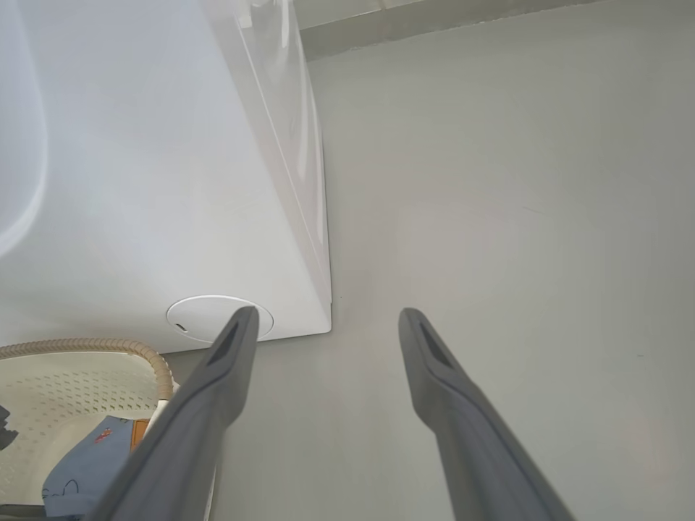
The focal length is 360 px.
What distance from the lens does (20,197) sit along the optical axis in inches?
8.47

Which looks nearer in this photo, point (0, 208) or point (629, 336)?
point (0, 208)

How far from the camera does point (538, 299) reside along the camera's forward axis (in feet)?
1.193

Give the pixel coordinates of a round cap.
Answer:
(218, 319)

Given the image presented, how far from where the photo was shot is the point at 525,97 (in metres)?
0.592

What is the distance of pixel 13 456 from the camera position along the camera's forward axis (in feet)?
1.080

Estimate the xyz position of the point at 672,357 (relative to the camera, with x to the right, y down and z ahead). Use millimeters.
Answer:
(274, 82, 309)

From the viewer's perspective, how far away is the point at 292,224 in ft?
0.825

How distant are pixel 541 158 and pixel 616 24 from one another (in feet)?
1.516

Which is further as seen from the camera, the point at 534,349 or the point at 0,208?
the point at 534,349

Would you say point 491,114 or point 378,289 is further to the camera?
point 491,114

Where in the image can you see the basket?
[72,391]

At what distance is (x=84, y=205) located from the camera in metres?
0.212

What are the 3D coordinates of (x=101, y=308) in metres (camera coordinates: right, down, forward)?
(-0.221, 0.044, 0.299)

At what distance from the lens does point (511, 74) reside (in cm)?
64.6

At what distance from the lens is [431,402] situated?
0.254 feet

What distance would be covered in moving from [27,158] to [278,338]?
253mm

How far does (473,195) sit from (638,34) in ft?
1.738

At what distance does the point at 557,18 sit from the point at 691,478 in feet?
2.845
